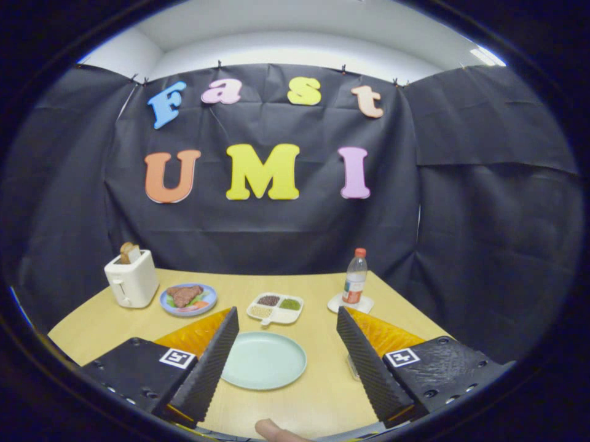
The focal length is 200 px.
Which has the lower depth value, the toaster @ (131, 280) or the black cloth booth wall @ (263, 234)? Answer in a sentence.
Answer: Measured from the camera, the closer of the toaster @ (131, 280) and the black cloth booth wall @ (263, 234) is the toaster.
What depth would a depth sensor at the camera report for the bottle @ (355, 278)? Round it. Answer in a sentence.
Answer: The bottle @ (355, 278) sits 55 centimetres from the camera.
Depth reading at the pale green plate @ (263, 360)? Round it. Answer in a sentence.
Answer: Along the camera's viewing axis, the pale green plate @ (263, 360) is 33 centimetres out.
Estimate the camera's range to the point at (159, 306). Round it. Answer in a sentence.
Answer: Measured from the camera, the point at (159, 306) is 48 centimetres away.
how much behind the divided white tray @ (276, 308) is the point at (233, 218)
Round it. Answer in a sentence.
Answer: Compared with the divided white tray @ (276, 308), the point at (233, 218) is farther from the lens by 37 centimetres.
